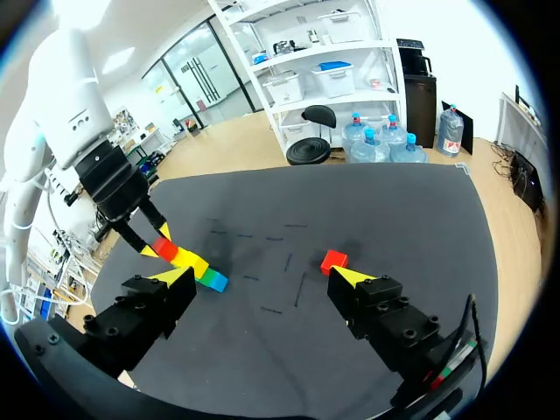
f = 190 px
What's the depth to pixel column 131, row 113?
304.6 cm
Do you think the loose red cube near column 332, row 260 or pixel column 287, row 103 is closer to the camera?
the loose red cube near column 332, row 260
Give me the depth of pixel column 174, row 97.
325.8 cm
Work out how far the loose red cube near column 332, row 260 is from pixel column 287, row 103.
142.1 cm
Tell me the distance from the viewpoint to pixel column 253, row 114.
328.8 cm
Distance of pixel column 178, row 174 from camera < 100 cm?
no
